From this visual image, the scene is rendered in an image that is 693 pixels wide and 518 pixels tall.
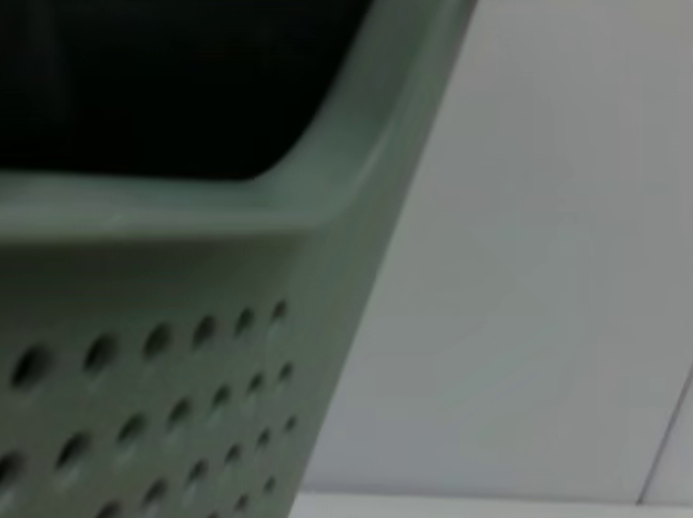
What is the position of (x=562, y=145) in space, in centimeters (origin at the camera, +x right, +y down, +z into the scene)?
(13.3, -7.0, 72.0)

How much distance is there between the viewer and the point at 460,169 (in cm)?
69.7

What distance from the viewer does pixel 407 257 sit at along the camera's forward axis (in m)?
0.702

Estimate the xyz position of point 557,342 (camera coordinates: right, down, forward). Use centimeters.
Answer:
(14.0, 5.6, 77.4)

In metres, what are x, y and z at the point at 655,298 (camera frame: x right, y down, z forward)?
(0.209, 0.027, 0.795)

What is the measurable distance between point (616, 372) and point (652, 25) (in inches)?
9.38

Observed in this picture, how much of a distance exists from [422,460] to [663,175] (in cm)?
24.2

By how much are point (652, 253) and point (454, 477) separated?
7.85 inches

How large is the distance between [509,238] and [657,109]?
4.84 inches

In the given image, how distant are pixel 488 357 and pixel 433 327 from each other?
0.051 m

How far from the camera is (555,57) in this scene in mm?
696

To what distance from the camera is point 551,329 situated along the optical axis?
76.7 cm

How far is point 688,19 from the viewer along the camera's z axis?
0.721 metres

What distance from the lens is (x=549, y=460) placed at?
812 mm

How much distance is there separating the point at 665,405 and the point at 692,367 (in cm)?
3.3

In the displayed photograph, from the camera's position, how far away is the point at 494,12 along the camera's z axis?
66.9cm

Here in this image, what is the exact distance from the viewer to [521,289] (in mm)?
745

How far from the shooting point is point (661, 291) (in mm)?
794
